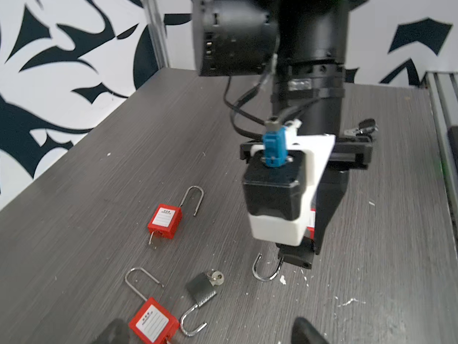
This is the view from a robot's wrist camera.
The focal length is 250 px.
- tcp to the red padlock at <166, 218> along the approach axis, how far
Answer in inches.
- Close to 10.5 inches.
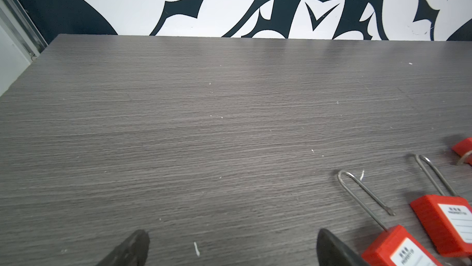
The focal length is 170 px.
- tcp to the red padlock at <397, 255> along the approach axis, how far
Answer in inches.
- Close to 0.7 inches.
